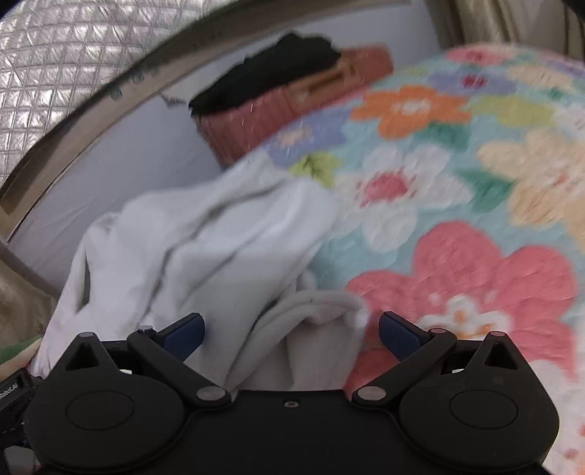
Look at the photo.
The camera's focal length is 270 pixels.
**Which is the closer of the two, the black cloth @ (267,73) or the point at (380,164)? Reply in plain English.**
Comparing the black cloth @ (267,73) with the point at (380,164), the nearer to the camera is the point at (380,164).

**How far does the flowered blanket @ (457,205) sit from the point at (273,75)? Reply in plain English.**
The distance of the point at (273,75) from the flowered blanket @ (457,205) is about 38.8 cm.

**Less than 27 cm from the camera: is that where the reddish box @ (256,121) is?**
Nope

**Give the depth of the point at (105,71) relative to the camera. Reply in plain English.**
The camera sees the point at (105,71) at a depth of 43.1 cm.

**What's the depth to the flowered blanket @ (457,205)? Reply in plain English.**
From the look of it, the flowered blanket @ (457,205) is 17.2 cm from the camera.

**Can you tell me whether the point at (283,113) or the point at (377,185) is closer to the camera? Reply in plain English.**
Of the point at (283,113) and the point at (377,185), the camera is closer to the point at (377,185).

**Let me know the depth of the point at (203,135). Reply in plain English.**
In camera coordinates, the point at (203,135) has a depth of 61.9 cm.

